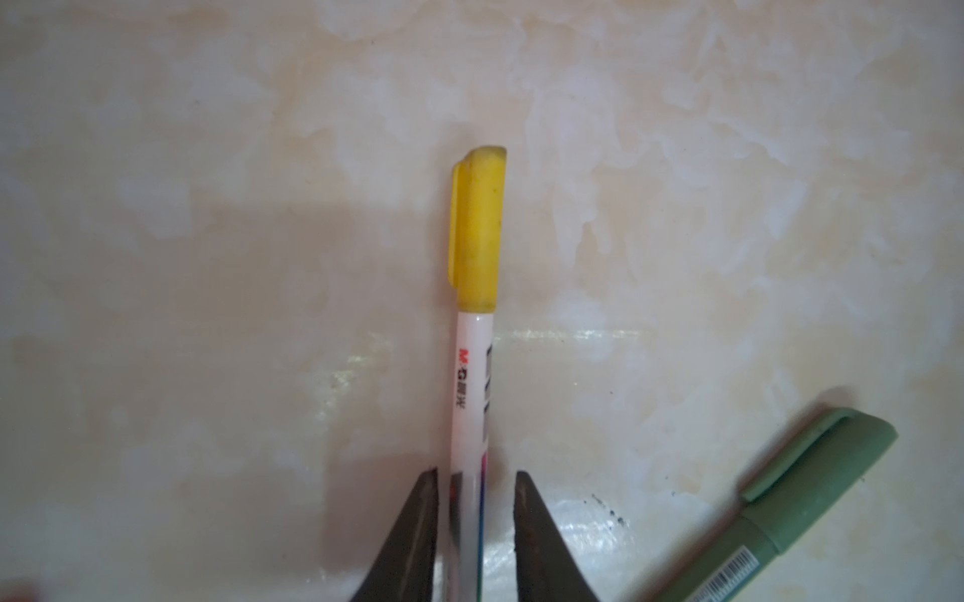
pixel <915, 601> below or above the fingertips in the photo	below
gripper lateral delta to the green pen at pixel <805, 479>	111 mm to the right
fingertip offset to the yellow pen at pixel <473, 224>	1 mm to the right, 62 mm up, 30 mm forward
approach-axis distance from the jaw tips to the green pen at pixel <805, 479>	12 mm
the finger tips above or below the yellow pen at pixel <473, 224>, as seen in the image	below
